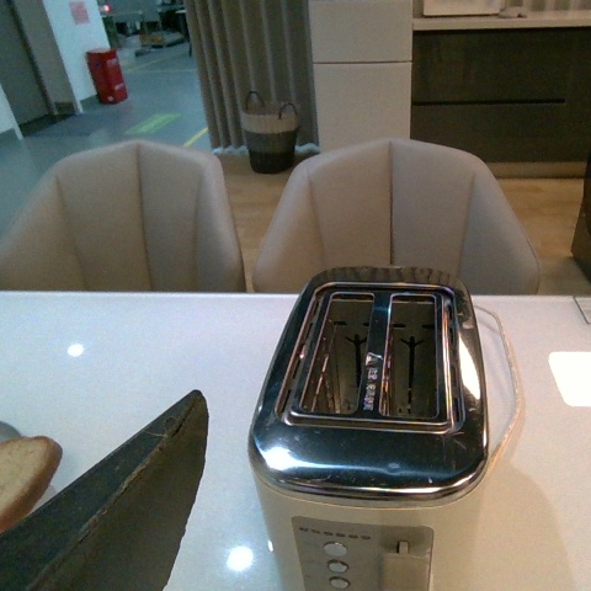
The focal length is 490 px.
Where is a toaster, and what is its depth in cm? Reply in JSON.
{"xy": [369, 443], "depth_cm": 29.0}
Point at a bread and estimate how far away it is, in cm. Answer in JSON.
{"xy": [14, 470], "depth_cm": 40.1}
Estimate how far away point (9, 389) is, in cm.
61.0
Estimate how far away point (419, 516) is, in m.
0.273
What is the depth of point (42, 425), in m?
0.558
